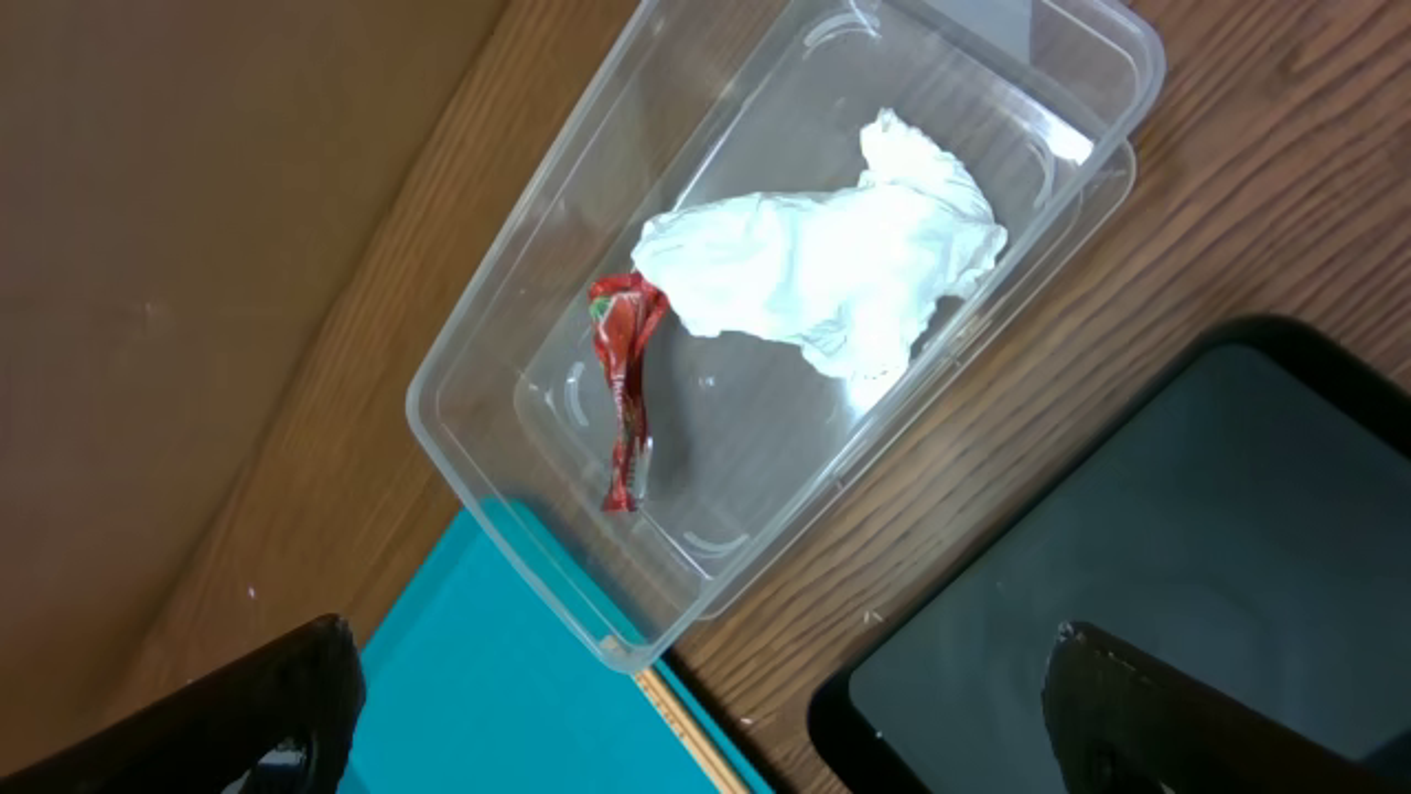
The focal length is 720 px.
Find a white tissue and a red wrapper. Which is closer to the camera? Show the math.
White tissue: pixel (821, 272), depth ≈ 33.6 cm
Red wrapper: pixel (629, 305), depth ≈ 39.7 cm
Depths: 33.6 < 39.7
Closer to the camera: white tissue
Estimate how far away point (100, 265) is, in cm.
40.6
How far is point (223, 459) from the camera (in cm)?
58.3
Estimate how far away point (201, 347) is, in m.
0.49
